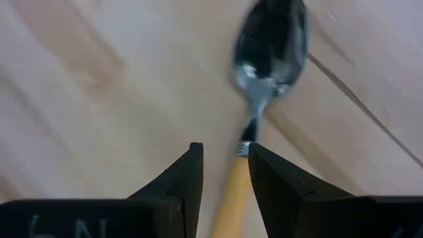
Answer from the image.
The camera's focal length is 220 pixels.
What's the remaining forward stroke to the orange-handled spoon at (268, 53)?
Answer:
About 1.4 inches.
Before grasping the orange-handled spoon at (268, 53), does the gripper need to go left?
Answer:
No.
